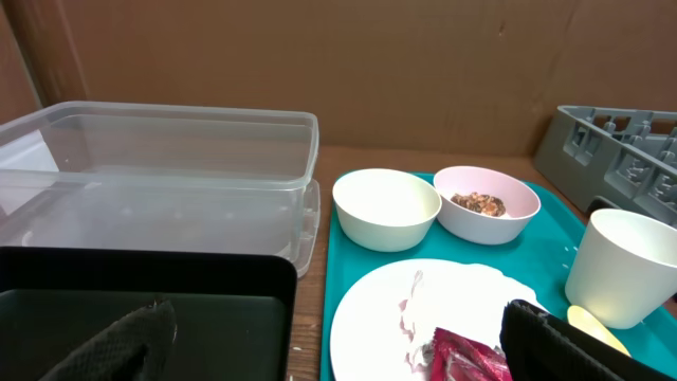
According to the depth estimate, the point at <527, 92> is 563 mm from the camera.
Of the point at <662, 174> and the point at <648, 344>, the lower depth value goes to the point at <648, 344>.
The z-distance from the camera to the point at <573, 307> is 297 mm.
